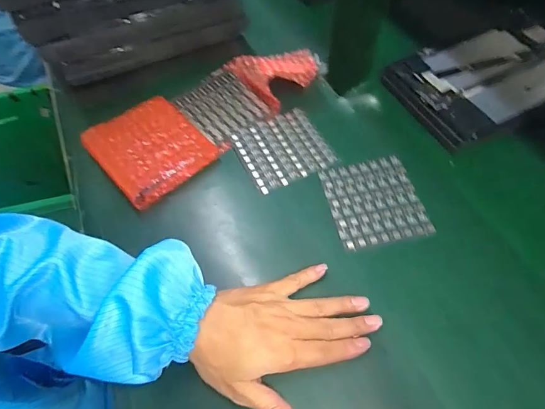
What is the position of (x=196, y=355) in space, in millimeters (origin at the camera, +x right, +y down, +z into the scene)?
(-60, 118, 276)

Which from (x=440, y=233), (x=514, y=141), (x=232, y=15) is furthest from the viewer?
(x=232, y=15)

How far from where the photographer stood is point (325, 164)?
1.360 feet

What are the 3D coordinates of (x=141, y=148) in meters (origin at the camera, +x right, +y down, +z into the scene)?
(-0.151, -0.064, 0.406)

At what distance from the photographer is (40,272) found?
27.5 centimetres

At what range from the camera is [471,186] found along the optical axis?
392 mm

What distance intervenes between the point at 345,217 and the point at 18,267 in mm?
297

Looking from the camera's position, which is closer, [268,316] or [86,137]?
[268,316]

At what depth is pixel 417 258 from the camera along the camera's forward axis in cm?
34.5

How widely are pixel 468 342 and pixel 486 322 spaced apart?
0.089 feet

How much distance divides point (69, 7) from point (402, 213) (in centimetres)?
42.1

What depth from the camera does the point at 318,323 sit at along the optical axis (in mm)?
302

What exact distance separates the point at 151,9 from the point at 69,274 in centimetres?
31.4

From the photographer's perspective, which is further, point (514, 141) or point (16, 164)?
point (16, 164)

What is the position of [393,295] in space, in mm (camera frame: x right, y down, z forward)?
(112, 84, 329)

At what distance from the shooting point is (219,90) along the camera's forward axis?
48.4 cm

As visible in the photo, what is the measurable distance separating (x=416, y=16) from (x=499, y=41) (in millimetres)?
385

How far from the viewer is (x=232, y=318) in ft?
0.942

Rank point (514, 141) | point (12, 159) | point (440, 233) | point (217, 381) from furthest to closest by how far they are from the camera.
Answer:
point (12, 159) → point (514, 141) → point (440, 233) → point (217, 381)

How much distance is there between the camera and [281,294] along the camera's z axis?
1.051ft

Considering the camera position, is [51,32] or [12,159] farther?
[12,159]

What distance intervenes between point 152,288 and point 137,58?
0.309 m

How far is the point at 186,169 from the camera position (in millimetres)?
400
